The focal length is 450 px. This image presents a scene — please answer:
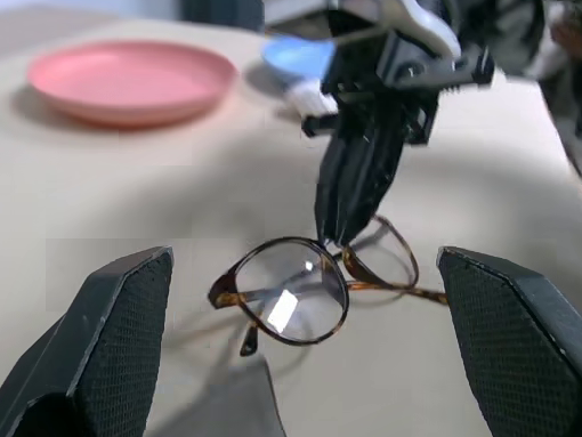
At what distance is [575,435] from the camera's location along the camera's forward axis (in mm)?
62

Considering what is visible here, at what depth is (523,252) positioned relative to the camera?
266mm

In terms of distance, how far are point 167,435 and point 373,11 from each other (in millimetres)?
175

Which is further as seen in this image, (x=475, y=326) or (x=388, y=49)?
(x=388, y=49)

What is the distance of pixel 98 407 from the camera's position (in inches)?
2.43

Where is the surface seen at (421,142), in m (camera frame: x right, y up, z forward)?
(0.063, 0.038, 0.226)

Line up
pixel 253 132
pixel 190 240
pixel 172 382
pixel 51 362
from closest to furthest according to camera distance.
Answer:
pixel 51 362 < pixel 172 382 < pixel 190 240 < pixel 253 132

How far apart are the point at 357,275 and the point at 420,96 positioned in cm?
9.0

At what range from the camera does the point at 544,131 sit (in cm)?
43.9

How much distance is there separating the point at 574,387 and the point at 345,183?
0.499ft

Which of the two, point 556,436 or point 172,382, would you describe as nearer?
point 556,436

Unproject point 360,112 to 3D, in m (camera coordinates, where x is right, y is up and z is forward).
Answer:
(0.031, 0.049, 0.210)

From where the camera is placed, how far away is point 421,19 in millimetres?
185

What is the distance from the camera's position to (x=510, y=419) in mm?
76

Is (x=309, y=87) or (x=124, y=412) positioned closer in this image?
(x=124, y=412)

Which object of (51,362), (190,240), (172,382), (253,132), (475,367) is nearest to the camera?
(51,362)

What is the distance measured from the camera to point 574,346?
0.065 metres

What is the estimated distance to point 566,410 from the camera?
0.063 meters

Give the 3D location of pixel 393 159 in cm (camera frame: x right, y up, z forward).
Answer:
(4.6, 2.7, 21.0)

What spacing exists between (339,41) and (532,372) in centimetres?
16.1

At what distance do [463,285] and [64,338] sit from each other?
7.7 cm

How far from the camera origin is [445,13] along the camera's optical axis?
0.200m

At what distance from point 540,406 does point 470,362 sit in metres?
0.023
